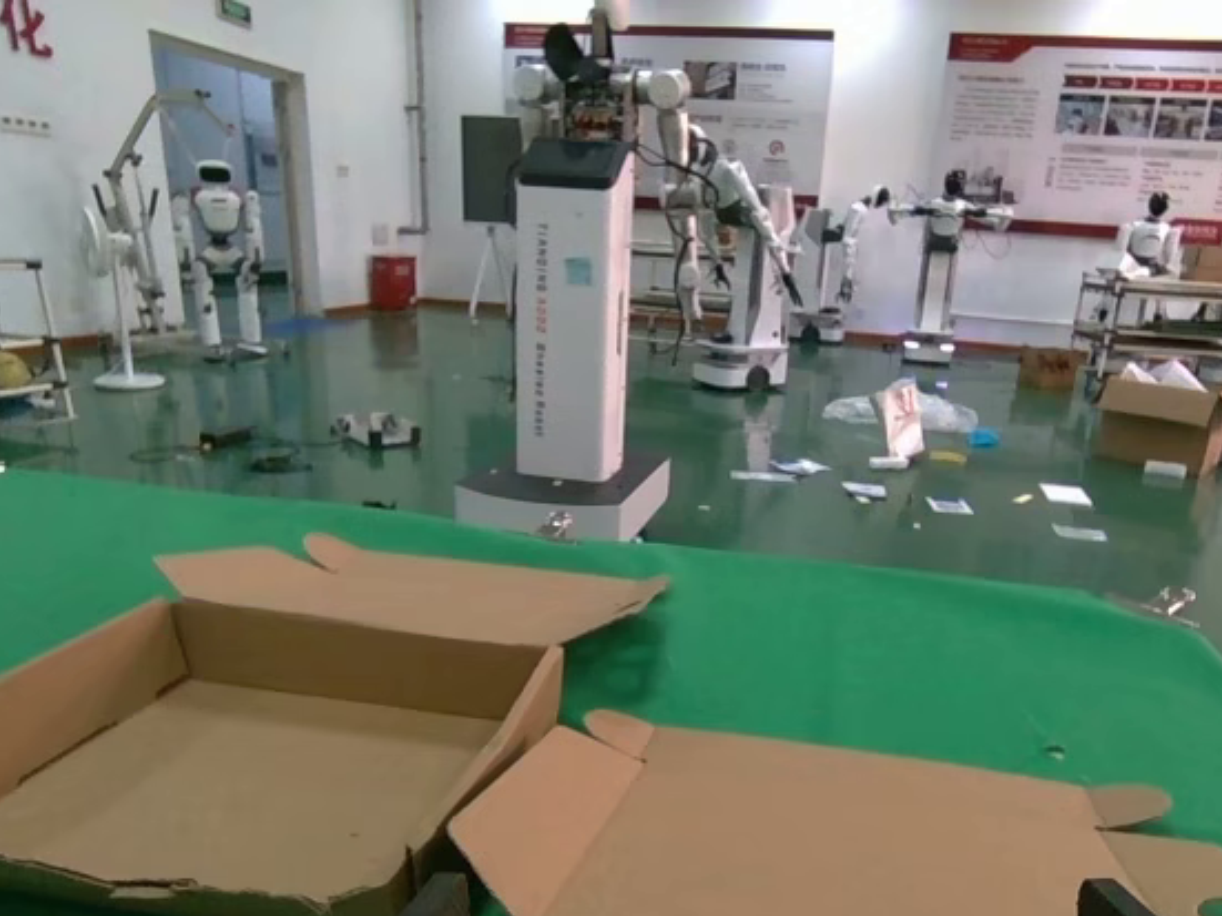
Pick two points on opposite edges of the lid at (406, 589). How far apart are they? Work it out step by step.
Real size ≈ 30.7 cm
Edge pixels: (161, 557), (620, 617)
Size in pixels = √((620 - 161)² + (617 - 557)²) = 463 px
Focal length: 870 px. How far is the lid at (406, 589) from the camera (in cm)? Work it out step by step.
Depth = focal length · real size / size in pixels = 870 · 30.7 / 463 = 57.7 cm
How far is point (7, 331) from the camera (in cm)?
441.1
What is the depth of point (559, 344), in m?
2.521
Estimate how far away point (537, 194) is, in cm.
239.5
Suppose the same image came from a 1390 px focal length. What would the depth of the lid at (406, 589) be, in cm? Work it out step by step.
Depth = focal length · real size / size in pixels = 1390 · 30.7 / 463 = 92.2 cm
